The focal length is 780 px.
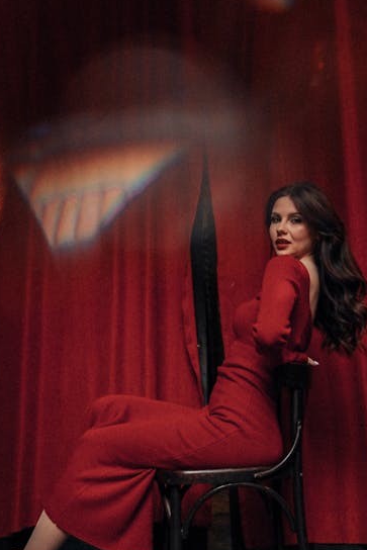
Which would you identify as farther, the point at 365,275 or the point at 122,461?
the point at 365,275

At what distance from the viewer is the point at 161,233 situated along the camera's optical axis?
10.7 feet

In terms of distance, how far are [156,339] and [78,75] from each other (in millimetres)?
1164

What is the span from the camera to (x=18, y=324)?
3.29 meters

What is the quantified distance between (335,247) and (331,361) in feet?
2.17

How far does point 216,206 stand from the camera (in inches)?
127

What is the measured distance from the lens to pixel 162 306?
128 inches

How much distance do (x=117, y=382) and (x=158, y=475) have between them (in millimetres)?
769

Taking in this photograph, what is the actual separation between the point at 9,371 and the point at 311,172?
4.99 feet

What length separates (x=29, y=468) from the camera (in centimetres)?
323

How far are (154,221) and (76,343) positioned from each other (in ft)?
1.97

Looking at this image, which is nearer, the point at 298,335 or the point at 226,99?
the point at 298,335

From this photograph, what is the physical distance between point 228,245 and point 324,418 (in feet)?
2.67

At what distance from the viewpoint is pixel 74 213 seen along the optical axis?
3294 millimetres

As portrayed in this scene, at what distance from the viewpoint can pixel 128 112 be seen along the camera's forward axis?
10.8 ft

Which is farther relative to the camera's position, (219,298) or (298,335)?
(219,298)

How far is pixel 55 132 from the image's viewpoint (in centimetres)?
332

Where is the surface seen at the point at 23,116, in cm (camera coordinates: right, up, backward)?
(-68, 67, -335)

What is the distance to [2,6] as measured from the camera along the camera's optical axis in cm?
334

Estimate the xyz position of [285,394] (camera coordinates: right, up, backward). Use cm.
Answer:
(42, -50, -323)

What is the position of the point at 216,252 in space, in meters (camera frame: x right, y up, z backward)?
(0.14, 0.09, -3.24)
